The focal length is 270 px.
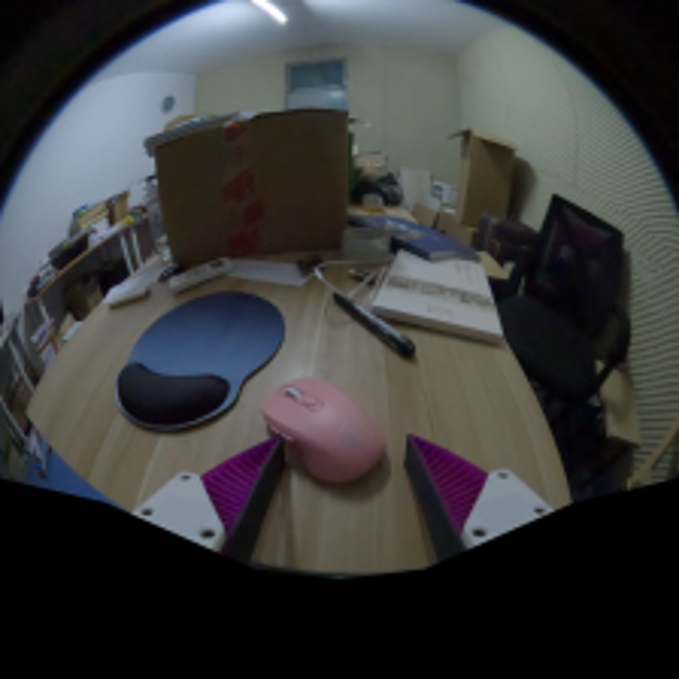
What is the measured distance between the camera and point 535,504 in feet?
0.198

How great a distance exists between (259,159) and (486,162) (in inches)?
72.10

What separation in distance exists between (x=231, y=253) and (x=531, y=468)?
62.3 centimetres

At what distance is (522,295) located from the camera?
0.974m

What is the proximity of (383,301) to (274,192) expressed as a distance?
32.5cm

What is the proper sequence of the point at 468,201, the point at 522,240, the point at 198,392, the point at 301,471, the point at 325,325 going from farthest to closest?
the point at 468,201
the point at 522,240
the point at 325,325
the point at 198,392
the point at 301,471

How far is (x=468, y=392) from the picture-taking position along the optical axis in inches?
9.48

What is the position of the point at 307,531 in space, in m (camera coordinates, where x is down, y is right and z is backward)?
(0.133, -0.022, -0.145)

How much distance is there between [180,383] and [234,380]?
58 mm

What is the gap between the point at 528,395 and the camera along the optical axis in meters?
0.229

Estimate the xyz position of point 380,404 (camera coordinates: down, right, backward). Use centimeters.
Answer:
(6.0, 3.7, -23.5)

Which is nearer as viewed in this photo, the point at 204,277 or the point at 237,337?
the point at 237,337

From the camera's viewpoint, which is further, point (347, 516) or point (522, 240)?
point (522, 240)

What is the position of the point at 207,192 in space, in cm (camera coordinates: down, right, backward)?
(-29.9, -27.1, -43.1)

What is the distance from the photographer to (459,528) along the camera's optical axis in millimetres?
64

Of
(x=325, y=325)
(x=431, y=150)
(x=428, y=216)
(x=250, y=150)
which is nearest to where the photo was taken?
(x=325, y=325)

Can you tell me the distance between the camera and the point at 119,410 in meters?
0.212

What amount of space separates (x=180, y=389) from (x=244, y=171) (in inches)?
16.79

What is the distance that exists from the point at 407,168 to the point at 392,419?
145.24 inches

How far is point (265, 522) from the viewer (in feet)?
0.487

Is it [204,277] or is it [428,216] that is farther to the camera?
[428,216]

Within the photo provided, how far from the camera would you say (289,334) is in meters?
0.317

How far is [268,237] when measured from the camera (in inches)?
20.29
